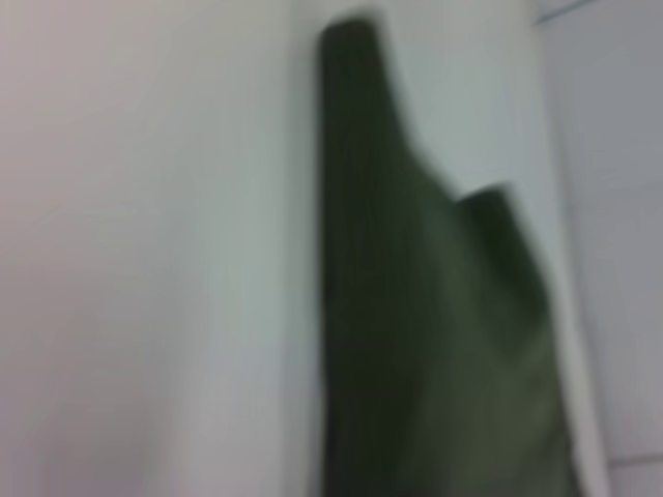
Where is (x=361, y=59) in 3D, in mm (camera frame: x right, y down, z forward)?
(18, -97, 318)

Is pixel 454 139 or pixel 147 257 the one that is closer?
pixel 147 257

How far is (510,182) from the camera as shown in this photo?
1.854ft

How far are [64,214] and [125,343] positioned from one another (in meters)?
0.033

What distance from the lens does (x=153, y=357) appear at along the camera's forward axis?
6.20 inches

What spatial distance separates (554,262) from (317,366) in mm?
529

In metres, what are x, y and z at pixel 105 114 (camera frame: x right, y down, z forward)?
(-0.055, -0.035, 0.160)

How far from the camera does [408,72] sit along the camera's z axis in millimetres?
382

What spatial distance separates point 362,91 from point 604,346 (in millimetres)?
716

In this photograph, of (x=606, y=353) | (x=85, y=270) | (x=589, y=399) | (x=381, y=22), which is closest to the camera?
(x=85, y=270)

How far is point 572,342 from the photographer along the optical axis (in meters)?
0.677

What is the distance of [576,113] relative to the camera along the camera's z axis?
104.3 cm

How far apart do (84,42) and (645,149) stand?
0.967 meters

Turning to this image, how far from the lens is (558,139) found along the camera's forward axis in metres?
0.917

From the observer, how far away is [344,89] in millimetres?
292

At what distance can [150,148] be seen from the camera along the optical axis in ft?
0.562

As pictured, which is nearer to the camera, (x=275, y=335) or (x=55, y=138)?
(x=55, y=138)
